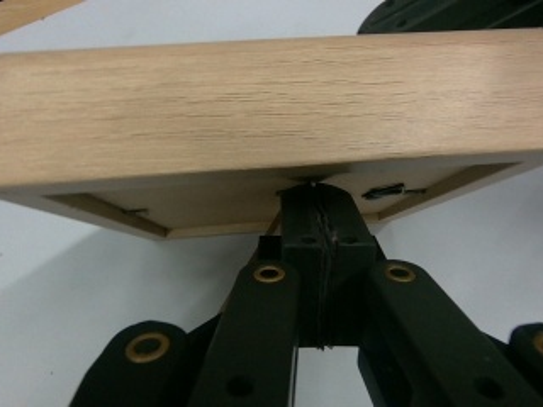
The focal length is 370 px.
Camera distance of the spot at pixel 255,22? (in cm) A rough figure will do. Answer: About 29 cm from the camera.
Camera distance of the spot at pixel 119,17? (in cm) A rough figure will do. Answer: About 30 cm from the camera.
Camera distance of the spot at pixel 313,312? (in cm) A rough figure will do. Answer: About 8 cm from the camera.
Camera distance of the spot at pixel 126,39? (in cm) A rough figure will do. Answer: About 28 cm from the camera.
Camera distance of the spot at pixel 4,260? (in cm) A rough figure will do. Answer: About 18 cm from the camera.
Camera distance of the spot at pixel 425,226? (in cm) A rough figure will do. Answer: About 19 cm from the camera.
